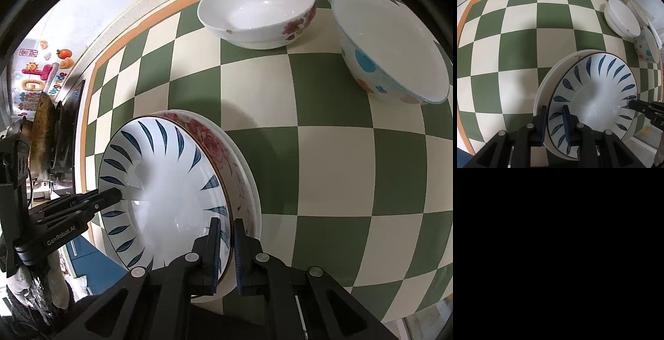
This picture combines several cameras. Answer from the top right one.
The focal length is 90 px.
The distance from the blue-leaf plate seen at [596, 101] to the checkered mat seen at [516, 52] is 17 cm.
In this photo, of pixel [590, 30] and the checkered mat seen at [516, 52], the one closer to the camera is the checkered mat seen at [516, 52].
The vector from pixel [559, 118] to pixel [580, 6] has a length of 26 cm.
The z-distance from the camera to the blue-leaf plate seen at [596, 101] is 16 cm.
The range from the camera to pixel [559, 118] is 13 cm.
